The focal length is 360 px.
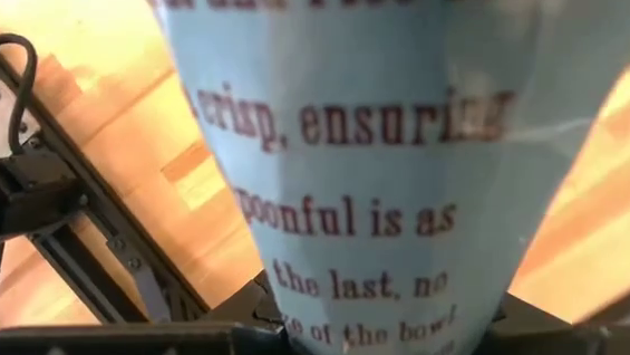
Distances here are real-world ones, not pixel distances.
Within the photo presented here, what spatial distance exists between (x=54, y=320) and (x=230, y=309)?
0.375 meters

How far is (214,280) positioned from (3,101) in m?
0.216

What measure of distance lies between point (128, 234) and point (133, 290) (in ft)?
0.201

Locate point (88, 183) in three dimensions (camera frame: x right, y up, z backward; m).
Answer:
(-0.185, -0.005, -0.299)

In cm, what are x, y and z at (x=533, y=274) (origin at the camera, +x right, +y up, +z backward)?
(18.9, -8.3, -30.3)

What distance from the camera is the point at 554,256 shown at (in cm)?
29.9

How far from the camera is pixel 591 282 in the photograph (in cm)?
30.0

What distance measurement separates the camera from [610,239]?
0.963 ft

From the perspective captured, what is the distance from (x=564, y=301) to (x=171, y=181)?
14.08 inches

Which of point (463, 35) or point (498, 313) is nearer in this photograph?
point (463, 35)

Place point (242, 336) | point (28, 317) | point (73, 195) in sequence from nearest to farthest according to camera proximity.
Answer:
point (242, 336), point (73, 195), point (28, 317)

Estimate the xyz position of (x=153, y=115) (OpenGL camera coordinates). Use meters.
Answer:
(-0.135, 0.052, -0.306)

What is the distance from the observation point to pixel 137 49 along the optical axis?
29.9 cm

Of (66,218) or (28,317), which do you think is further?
(28,317)

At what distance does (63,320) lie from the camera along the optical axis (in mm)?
337

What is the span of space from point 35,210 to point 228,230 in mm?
137

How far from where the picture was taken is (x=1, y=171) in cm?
24.2

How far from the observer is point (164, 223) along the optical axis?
12.55 inches

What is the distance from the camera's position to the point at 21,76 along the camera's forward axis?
11.57 inches

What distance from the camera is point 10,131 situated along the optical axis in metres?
0.276

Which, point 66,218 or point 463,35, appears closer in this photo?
point 463,35

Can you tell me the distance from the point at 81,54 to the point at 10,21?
0.204 feet

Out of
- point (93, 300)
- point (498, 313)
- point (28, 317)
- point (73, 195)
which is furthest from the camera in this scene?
point (28, 317)
